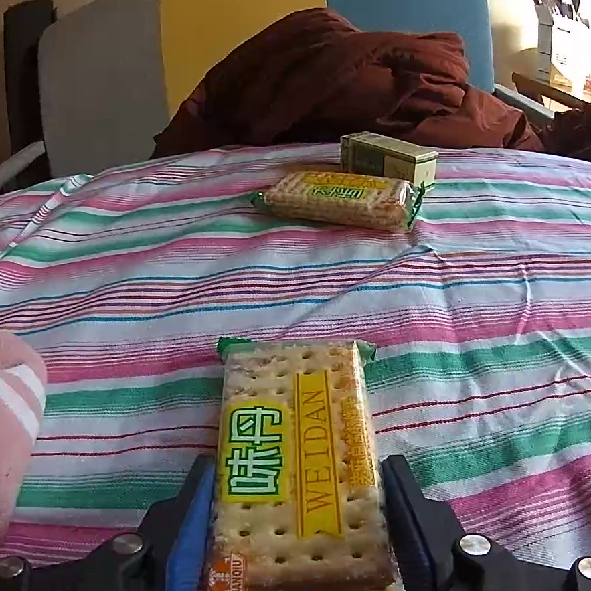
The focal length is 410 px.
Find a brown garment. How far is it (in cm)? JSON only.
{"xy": [313, 77], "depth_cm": 30.0}
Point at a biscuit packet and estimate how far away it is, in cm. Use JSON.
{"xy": [298, 522], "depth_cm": 9.8}
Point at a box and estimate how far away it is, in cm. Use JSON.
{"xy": [369, 153], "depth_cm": 27.5}
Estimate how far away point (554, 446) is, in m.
0.126
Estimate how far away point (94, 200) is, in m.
0.295
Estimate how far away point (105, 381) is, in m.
0.165
